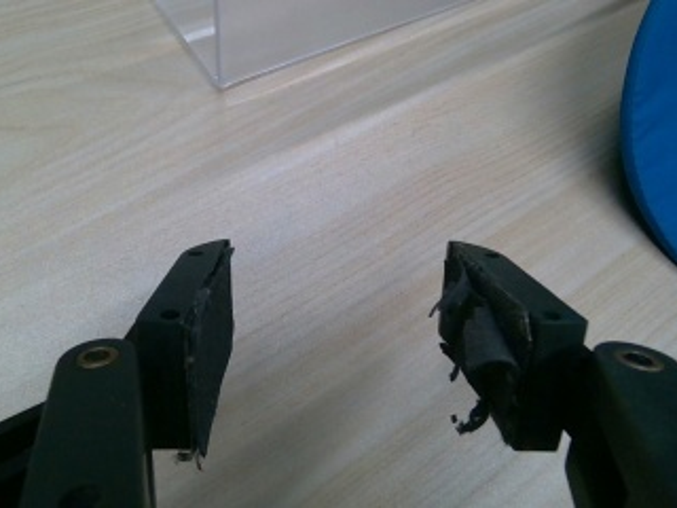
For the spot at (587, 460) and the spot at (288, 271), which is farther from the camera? the spot at (288, 271)
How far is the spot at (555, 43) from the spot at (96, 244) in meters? 0.203 m
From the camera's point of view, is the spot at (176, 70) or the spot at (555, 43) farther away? the spot at (555, 43)
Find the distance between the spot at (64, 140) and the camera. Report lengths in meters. 0.141 m
